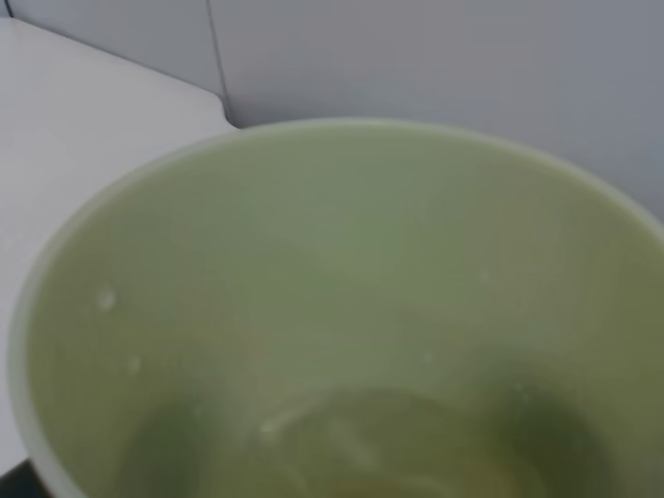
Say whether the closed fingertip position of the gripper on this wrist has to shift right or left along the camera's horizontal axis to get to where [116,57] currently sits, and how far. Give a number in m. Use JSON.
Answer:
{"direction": "left", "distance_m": 0.179}

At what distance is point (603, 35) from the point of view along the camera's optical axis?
9.82 inches

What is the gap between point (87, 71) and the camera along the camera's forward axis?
48.8cm

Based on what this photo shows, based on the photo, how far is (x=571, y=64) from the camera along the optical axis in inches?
10.39

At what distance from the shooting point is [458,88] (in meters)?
0.308

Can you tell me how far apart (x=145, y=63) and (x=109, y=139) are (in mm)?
148

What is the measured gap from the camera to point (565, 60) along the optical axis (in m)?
0.265

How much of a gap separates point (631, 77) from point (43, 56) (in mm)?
461

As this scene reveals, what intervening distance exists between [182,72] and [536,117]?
274 millimetres

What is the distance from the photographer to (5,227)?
0.278 metres

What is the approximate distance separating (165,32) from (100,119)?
0.317ft

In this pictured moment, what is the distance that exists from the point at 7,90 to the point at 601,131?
392mm

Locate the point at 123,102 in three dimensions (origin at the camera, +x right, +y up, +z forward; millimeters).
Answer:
(-140, 99, 424)

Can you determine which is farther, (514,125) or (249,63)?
(249,63)

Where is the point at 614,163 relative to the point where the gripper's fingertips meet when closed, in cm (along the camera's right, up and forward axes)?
(11.7, 6.7, 15.2)

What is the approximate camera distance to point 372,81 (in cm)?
34.5

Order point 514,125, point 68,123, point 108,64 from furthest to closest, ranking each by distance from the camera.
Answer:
point 108,64, point 68,123, point 514,125

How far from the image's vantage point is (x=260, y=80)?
407 mm

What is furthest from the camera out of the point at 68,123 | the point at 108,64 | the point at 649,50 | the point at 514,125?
the point at 108,64

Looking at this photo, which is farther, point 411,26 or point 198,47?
point 198,47

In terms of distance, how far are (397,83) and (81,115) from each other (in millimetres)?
205

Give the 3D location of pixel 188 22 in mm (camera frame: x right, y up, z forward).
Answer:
(-98, 153, 427)

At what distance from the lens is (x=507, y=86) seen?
0.289 m

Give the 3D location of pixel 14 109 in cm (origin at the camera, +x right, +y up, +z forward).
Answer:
(-20.8, 9.1, 41.5)

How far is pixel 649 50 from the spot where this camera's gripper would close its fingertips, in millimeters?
197
